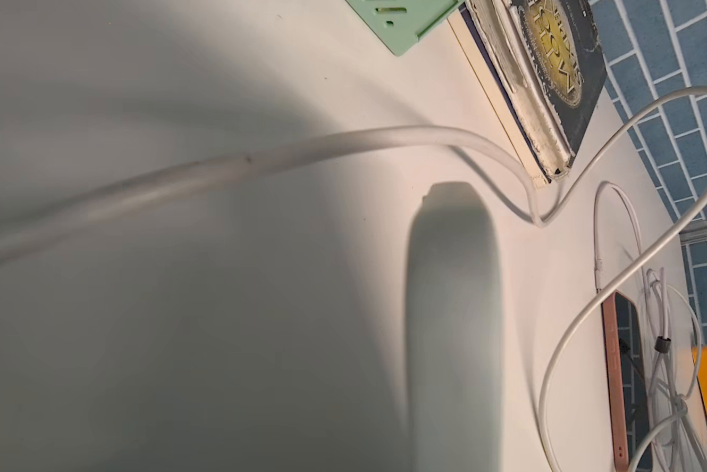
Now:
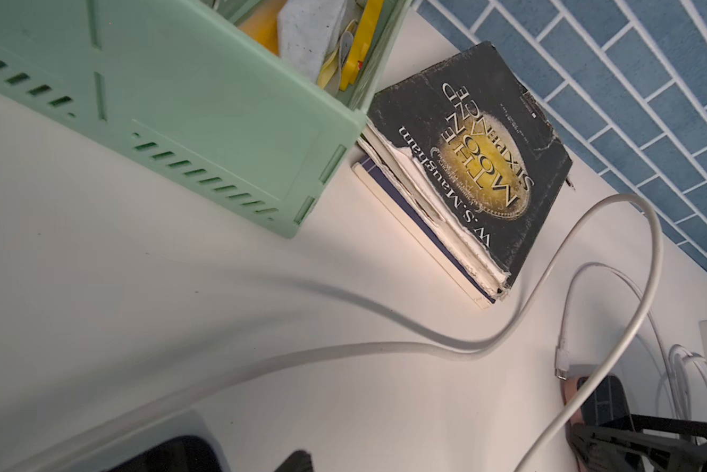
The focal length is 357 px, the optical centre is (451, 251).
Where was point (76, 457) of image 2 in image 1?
[239, 205]
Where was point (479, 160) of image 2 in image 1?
[549, 38]
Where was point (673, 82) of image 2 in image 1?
[706, 15]
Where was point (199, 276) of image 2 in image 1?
[325, 61]
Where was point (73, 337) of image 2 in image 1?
[220, 77]
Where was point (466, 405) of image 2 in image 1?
[526, 266]
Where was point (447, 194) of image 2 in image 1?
[530, 59]
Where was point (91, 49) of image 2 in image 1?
out of view
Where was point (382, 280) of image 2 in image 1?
[467, 131]
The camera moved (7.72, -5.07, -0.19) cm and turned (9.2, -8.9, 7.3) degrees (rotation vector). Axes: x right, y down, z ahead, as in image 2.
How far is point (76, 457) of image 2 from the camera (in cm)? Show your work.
Match in image 1: (239, 205)
Lens distortion: small, but non-square pixels can throw off triangulation
Depth: about 11.6 cm
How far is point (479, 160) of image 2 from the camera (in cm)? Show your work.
Match in image 1: (549, 38)
Lens distortion: small, but non-square pixels can throw off triangulation
Depth: about 27.4 cm
